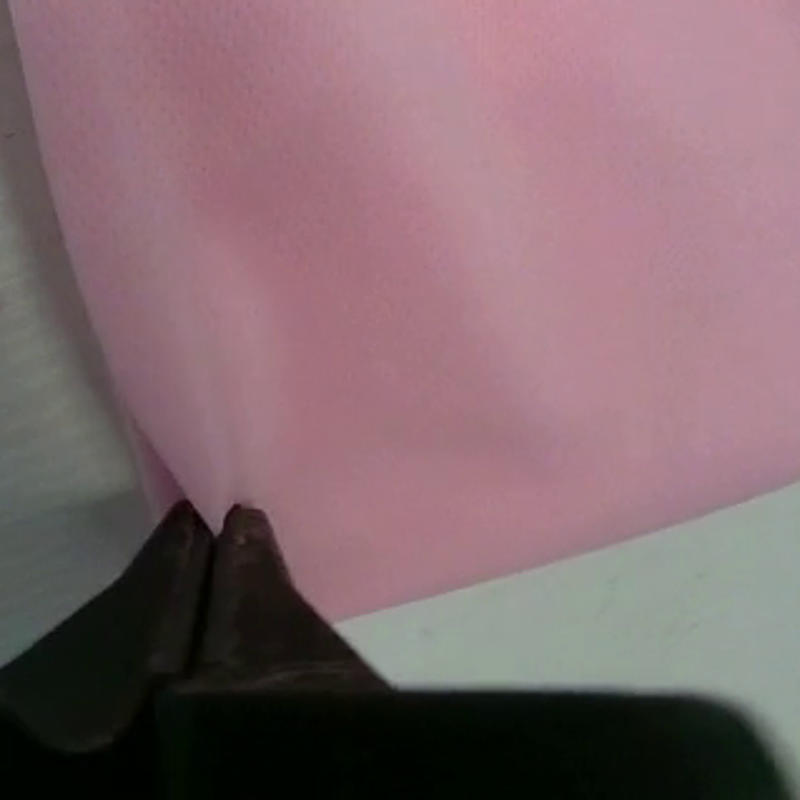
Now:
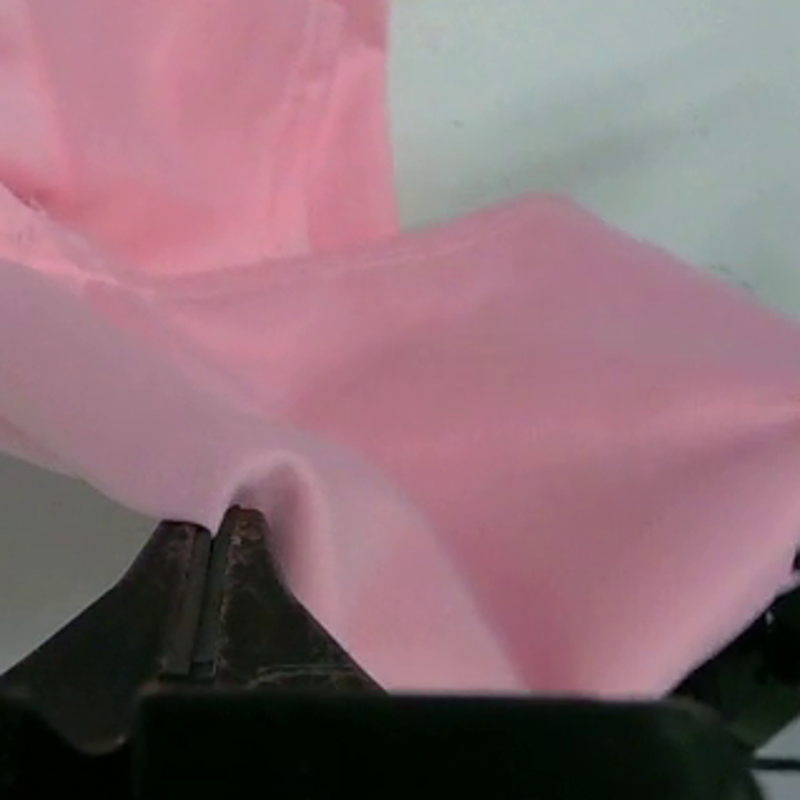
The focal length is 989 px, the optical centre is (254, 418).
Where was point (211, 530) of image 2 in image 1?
on the gripper
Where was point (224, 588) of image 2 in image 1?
on the gripper
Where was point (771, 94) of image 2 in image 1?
out of view
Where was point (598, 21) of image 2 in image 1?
out of view
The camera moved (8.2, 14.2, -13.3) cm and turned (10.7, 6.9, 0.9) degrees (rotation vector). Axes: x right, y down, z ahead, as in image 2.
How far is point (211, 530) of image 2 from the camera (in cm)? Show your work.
In image 1: it moves with the camera, so can't triangulate
Estimated depth ~ 13.1 cm
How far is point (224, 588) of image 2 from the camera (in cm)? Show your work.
In image 1: it moves with the camera, so can't triangulate
Estimated depth ~ 10.7 cm
